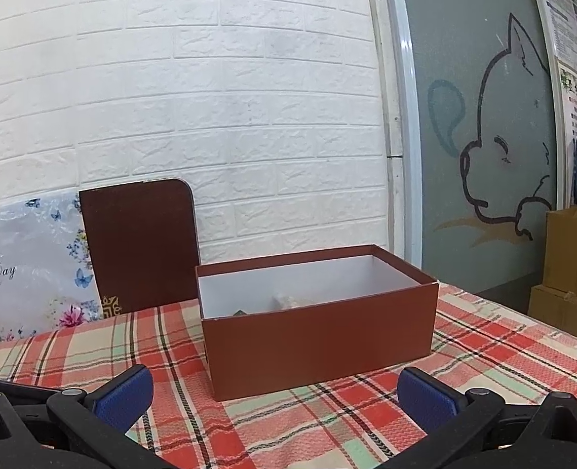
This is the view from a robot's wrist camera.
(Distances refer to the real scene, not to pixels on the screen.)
Distance, point [357, 106] to point [179, 448]?
Answer: about 0.725 m
I'd like the distance from the camera to point [529, 388].
Answer: about 0.303 m
Estimate how far point [285, 223] lies from point [38, 231] in the physical scene.
Answer: about 0.463 m
As seen in the photo, which lies farther from the camera: point [38, 231] or point [179, 448]?
Answer: point [38, 231]
Which is farther out, point [285, 223] or point [402, 300]?
Answer: point [285, 223]
Point [357, 106] — depth?
Answer: about 0.778 m
how far away is point [402, 300] from point [529, 388]
Answer: about 0.170 m
